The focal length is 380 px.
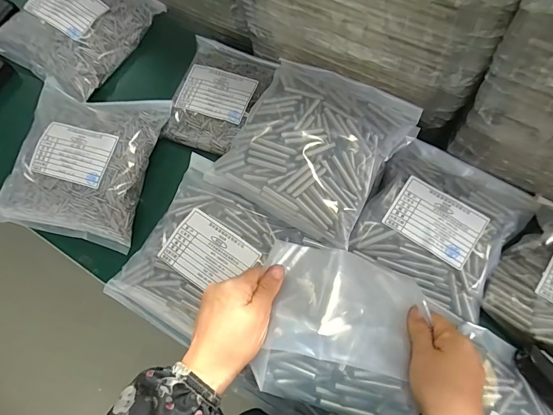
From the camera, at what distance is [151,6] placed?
0.57 m

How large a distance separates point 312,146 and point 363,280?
162mm

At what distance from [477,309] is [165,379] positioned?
32.3 centimetres

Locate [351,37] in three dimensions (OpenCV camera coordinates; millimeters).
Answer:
(79, -177, 386)

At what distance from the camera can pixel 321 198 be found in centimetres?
41.2

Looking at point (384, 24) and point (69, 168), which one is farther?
point (69, 168)

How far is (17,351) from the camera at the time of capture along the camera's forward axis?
5.911ft

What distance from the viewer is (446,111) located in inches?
16.57

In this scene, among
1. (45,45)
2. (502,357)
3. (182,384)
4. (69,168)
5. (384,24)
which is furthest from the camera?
(45,45)

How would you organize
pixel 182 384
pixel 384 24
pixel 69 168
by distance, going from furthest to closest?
1. pixel 69 168
2. pixel 384 24
3. pixel 182 384

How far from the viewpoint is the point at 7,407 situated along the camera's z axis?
1751 millimetres

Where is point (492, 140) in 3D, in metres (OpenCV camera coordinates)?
(0.235, -0.073, 0.394)

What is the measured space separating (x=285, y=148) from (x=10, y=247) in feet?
5.56

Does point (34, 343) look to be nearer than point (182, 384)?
No

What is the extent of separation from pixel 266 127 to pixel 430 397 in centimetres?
31.3

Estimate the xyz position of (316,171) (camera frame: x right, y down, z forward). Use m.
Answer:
(0.046, -0.040, 0.418)

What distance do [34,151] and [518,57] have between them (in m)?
0.55

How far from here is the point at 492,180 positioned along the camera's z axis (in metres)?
0.45

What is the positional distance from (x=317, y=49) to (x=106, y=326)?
205.5 centimetres

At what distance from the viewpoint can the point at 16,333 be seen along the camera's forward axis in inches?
70.50

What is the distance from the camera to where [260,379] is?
306 millimetres

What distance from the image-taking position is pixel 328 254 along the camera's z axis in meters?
0.35

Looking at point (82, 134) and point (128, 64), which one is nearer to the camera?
point (82, 134)
